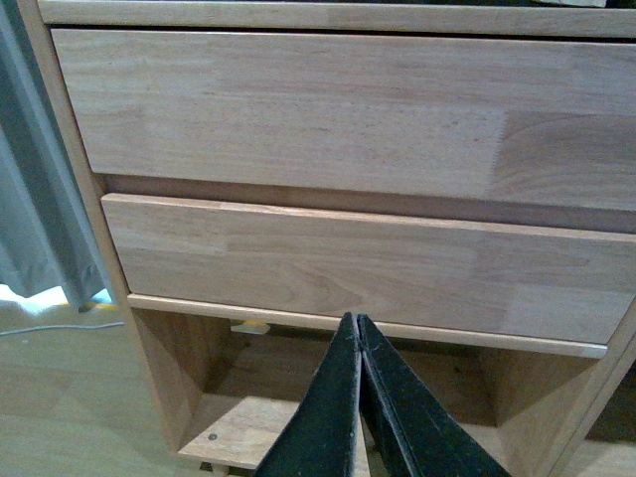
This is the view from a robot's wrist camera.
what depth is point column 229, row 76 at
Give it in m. 0.327 metres
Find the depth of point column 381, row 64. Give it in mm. 306 millimetres
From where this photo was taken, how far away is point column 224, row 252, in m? 0.426 metres
